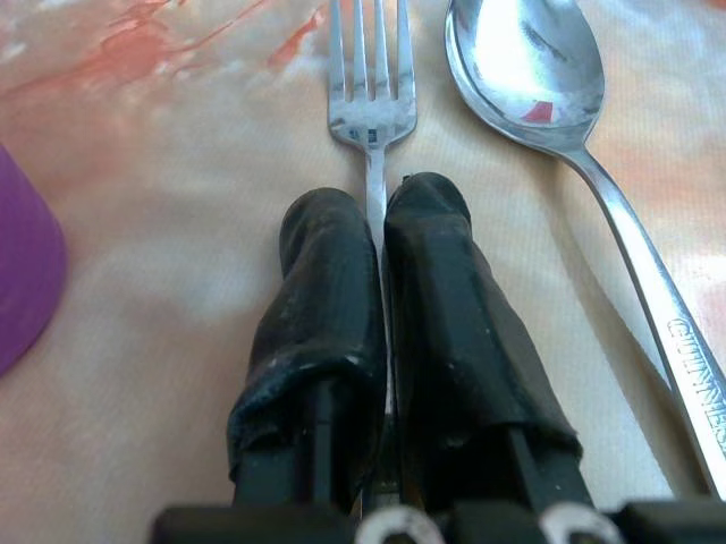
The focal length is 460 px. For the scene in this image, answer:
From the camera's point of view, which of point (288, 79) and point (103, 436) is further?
point (288, 79)

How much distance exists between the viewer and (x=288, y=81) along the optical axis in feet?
0.43

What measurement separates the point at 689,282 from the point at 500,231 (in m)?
0.04

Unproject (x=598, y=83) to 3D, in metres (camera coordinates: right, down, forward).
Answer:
(0.066, -0.051, 0.123)

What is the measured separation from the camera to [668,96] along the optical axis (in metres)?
0.13

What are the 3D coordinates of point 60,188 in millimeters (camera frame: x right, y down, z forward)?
(-74, -20, 112)

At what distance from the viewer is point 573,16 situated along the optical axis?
133mm

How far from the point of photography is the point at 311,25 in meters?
0.14

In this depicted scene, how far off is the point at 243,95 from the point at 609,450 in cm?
12.4

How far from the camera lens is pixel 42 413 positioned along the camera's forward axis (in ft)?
0.28

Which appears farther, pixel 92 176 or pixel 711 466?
pixel 92 176

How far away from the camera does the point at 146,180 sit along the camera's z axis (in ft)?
0.38

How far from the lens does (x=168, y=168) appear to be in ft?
0.38

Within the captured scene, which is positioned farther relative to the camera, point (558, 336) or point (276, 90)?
point (276, 90)

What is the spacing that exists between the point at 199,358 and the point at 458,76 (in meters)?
0.10

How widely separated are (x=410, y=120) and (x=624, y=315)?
0.230ft

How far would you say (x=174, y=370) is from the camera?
0.09 m

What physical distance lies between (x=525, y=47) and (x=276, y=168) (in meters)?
0.08

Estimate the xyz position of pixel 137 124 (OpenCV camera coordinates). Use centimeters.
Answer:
(-6.2, -4.0, 12.6)

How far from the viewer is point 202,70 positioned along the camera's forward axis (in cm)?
13.5

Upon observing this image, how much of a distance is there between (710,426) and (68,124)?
6.40 inches
